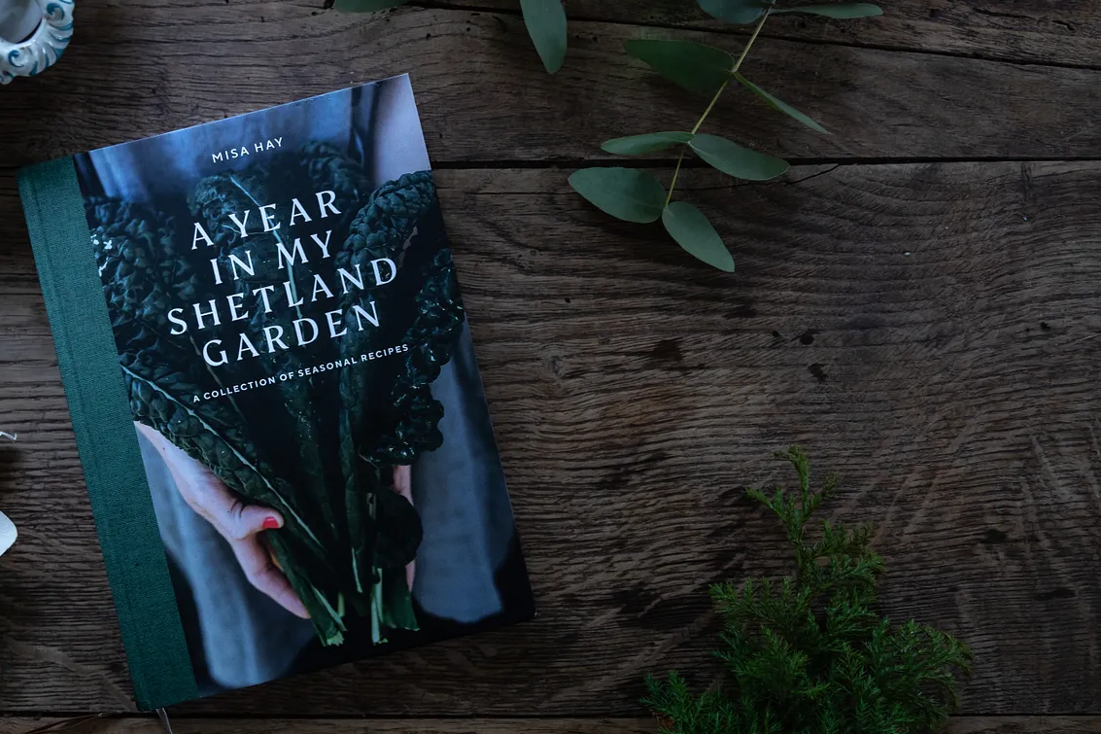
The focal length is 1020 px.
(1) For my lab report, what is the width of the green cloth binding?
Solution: That'd be about 2.5 cm.
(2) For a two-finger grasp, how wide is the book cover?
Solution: About 17.7 cm, judging by the image.
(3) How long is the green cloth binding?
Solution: It's 24.4 cm long.
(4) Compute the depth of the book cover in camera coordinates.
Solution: About 45.0 cm from the camera.
